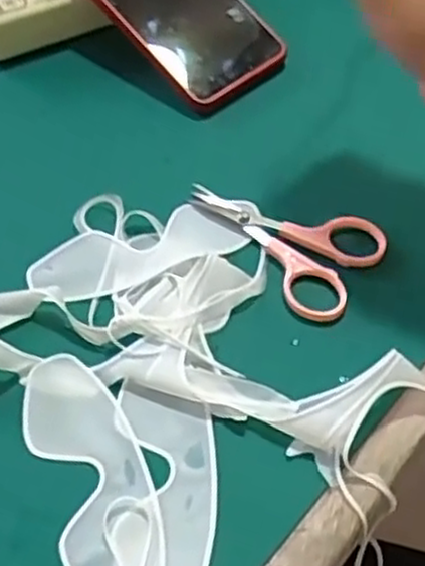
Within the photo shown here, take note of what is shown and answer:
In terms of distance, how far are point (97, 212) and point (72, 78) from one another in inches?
4.86

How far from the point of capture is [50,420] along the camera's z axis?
1.200ft

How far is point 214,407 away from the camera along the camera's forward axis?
0.360 m

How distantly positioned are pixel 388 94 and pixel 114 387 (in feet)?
0.733

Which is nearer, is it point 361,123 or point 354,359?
point 354,359

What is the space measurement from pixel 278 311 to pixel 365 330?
0.045m

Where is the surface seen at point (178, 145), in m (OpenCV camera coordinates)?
(-0.021, -0.085, 0.477)

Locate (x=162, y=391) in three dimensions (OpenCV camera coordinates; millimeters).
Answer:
(-23, 52, 368)

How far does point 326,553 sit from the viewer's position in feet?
1.058

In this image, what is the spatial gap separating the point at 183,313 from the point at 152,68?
0.181 m

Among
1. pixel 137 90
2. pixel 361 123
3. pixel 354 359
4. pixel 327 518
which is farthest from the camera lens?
pixel 137 90

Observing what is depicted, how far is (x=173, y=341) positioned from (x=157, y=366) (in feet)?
0.053

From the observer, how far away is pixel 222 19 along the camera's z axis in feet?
1.655

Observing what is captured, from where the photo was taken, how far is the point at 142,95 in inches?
19.43

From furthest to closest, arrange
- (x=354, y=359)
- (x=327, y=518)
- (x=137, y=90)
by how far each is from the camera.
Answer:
(x=137, y=90), (x=354, y=359), (x=327, y=518)

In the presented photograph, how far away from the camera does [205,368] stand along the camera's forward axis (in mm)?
375

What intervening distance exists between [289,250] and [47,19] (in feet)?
0.760

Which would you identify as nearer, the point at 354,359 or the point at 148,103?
the point at 354,359

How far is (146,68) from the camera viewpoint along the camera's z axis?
1.602 ft

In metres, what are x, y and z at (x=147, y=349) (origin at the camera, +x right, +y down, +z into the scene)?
(-0.031, 0.032, 0.376)

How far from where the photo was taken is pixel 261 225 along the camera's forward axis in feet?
1.373

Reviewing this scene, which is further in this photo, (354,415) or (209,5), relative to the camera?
(209,5)

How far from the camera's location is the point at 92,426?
36.2 cm
